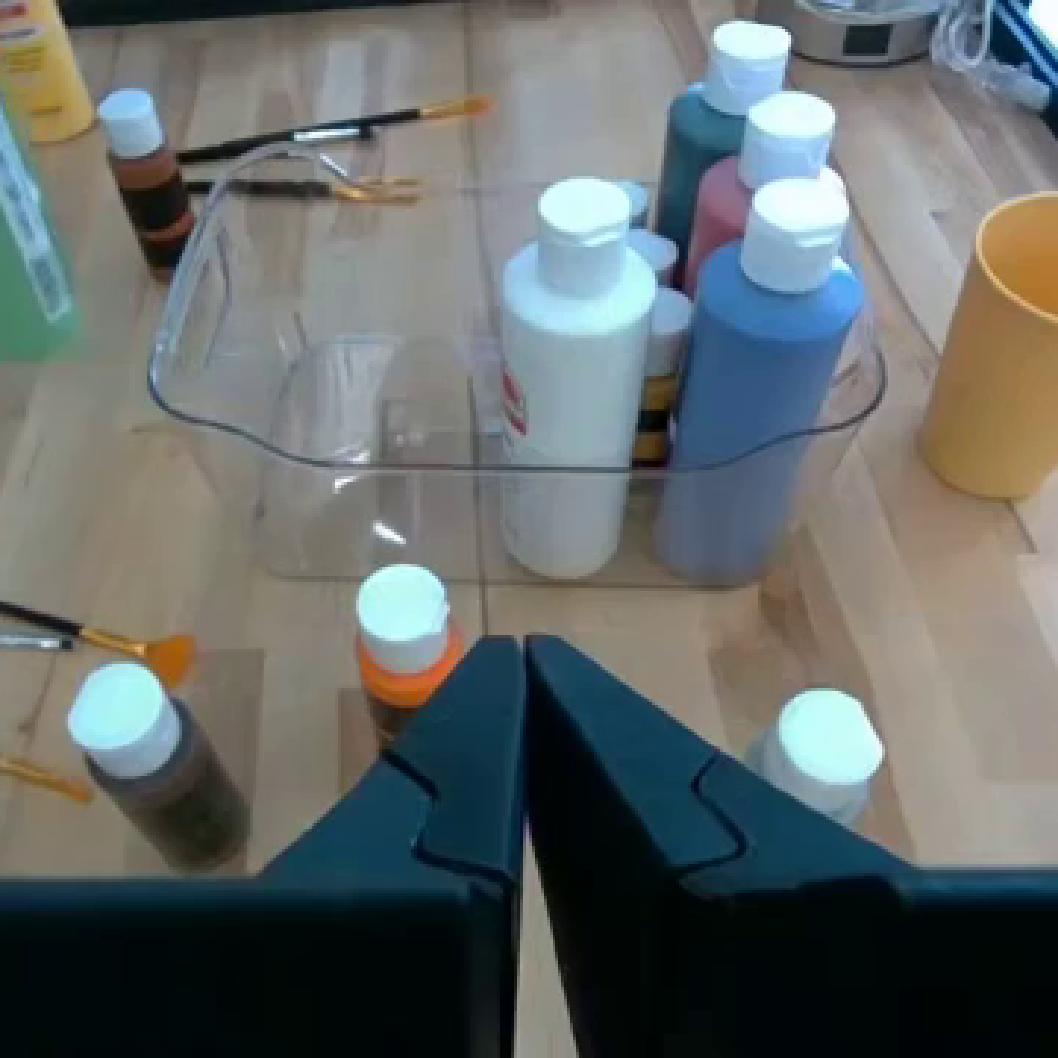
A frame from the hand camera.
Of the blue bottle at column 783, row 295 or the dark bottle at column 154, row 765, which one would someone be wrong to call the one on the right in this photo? the dark bottle
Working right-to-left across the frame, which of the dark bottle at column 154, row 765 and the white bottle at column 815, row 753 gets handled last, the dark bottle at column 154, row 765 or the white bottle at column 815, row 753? the dark bottle
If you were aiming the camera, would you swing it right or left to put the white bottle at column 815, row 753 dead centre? right
